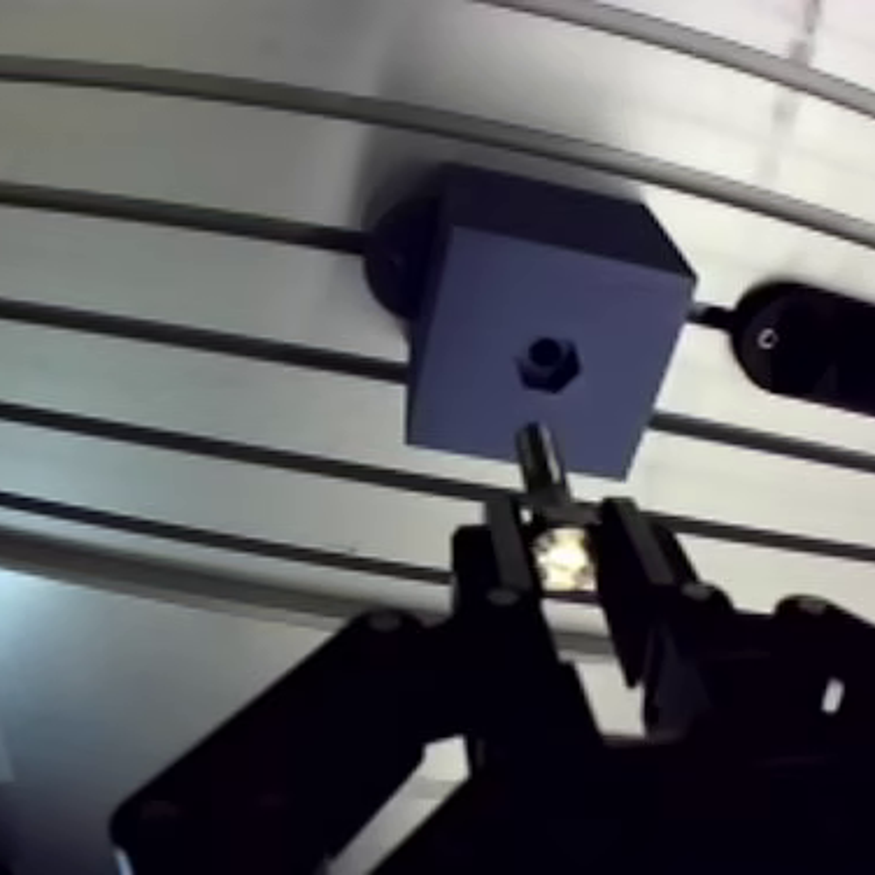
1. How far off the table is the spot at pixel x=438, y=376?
approximately 7 cm
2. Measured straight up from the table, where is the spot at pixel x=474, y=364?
approximately 7 cm
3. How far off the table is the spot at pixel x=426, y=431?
approximately 7 cm
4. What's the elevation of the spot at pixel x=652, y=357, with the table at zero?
approximately 7 cm
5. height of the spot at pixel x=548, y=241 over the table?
approximately 7 cm
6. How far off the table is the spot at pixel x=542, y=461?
approximately 15 cm
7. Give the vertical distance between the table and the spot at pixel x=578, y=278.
approximately 7 cm
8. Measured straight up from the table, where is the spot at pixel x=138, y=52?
approximately 0 cm
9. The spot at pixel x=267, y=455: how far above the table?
approximately 0 cm
